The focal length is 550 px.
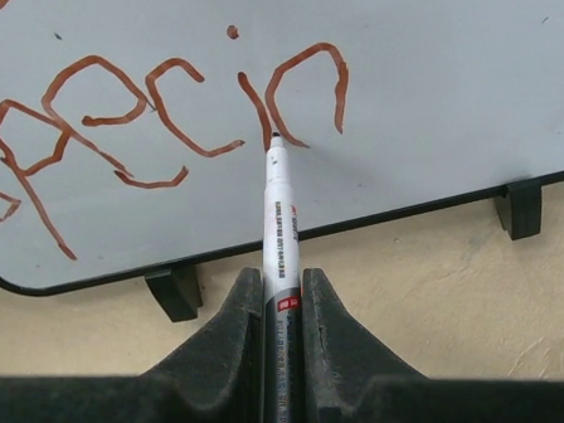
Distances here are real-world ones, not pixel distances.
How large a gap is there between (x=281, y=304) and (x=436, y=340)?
6.29 inches

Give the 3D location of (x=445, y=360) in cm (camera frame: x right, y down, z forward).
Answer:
(7.5, 6.9, 24.8)

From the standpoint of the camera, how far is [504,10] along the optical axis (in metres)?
0.169

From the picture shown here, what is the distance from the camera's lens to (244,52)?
177 mm

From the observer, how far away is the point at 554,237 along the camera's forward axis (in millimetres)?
250

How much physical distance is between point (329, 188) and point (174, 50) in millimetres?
80

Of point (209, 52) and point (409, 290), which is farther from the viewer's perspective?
point (409, 290)

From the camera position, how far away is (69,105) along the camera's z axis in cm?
19.0

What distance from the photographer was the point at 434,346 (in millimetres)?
250

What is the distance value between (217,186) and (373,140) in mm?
64

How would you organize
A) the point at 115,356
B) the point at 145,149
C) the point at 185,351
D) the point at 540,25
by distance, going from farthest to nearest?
the point at 115,356
the point at 145,149
the point at 540,25
the point at 185,351

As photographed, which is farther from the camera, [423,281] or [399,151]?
[423,281]

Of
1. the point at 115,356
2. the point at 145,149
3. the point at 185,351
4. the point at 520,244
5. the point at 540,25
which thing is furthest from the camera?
the point at 115,356

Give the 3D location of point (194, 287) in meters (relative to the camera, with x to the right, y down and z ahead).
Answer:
(-0.042, 0.037, 0.264)

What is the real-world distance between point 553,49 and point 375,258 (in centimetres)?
12.0

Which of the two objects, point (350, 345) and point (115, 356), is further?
point (115, 356)

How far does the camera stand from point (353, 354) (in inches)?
3.45

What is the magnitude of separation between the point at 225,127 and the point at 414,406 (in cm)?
17.3

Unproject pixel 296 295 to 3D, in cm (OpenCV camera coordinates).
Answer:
(0.3, 1.8, 11.9)

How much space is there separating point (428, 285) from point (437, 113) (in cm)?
9.2

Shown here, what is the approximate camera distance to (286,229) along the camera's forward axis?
135mm

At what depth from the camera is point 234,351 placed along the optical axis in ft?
0.288

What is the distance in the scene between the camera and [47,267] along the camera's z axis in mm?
249
